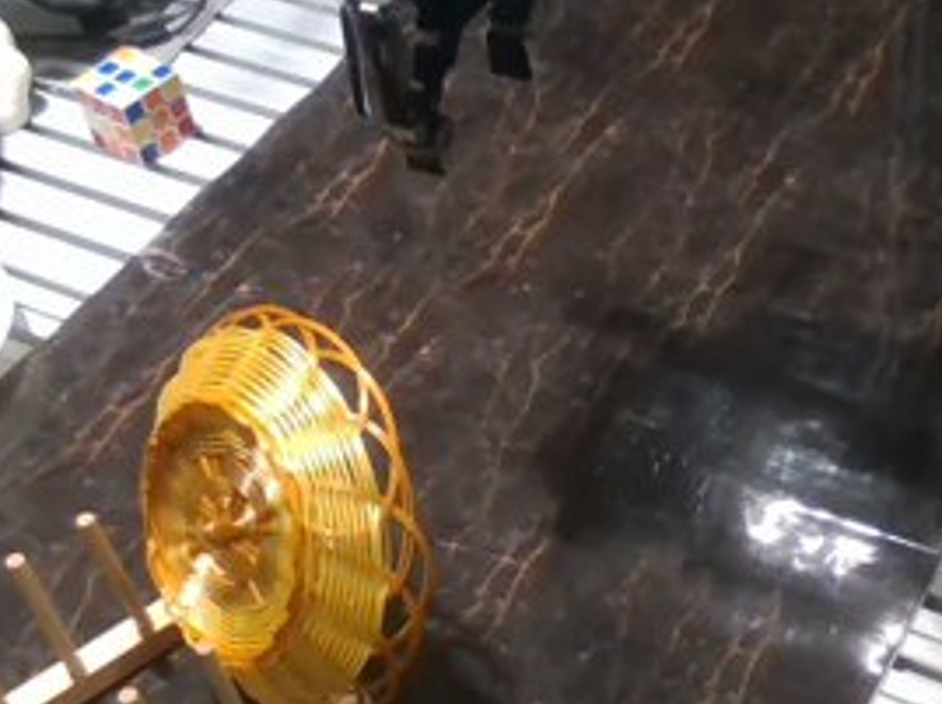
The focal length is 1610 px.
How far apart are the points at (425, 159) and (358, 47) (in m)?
0.075
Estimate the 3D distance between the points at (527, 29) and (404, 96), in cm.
11.3
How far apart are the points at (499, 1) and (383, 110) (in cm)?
11.4
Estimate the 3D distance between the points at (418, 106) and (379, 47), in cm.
4.4
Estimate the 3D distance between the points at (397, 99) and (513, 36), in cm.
11.8
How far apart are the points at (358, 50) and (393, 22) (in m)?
0.024
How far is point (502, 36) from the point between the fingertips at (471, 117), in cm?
4.8
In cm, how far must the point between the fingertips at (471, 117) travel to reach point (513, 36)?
4.8
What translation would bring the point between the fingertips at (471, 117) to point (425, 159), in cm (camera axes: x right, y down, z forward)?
-1.7, 2.9, -4.1
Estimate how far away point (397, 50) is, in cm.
72.7
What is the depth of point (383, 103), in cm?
75.0
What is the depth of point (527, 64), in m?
0.846
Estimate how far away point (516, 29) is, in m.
0.832
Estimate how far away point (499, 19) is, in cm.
83.3
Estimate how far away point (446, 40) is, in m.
0.753
